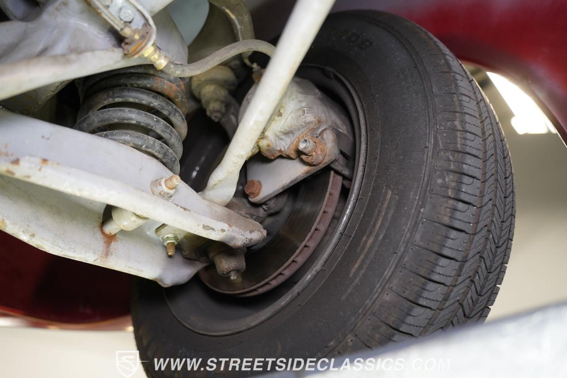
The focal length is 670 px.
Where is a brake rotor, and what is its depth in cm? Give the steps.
Pixel: (285, 240)
Opposite edges: (232, 294), (342, 179)
Span in the image = √((342 - 232)² + (294 - 179)²) = 159 px
Actual span ≈ 23.2 cm
Distance = focal length · actual span / span in the image = 670 · 23.2 / 159 = 97.8 cm
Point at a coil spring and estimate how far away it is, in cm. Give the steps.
Pixel: (137, 111)
Opposite edges: (81, 86), (186, 133)
Span in the image = √((186 - 81)² + (133 - 86)²) = 115 px
Actual span ≈ 14.3 cm
Distance = focal length · actual span / span in the image = 670 · 14.3 / 115 = 83.3 cm
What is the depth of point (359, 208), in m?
0.85
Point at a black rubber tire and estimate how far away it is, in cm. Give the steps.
Pixel: (396, 209)
Opposite edges: (245, 374), (472, 79)
Span in the image = √((472 - 245)² + (374 - 79)²) = 372 px
Actual span ≈ 46.0 cm
Distance = focal length · actual span / span in the image = 670 · 46.0 / 372 = 82.8 cm
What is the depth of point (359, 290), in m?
0.79
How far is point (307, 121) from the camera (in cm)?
92.0
